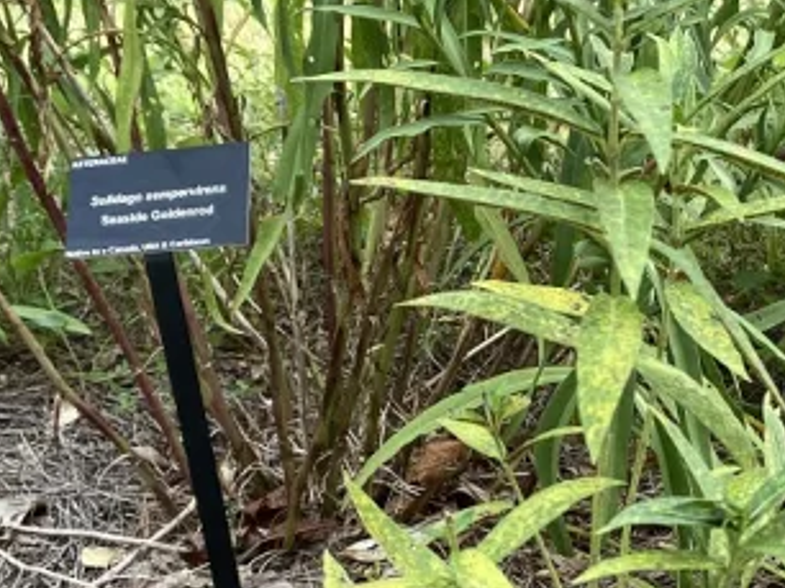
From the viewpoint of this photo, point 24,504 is 1.6 metres away.
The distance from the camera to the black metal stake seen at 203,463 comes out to 1.3 metres.
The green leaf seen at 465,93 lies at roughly 0.9 metres from the camera.
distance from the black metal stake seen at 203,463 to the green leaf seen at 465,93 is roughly 0.5 metres
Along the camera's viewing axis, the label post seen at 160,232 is 1.2 metres out.
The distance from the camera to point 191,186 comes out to 1.2 metres.
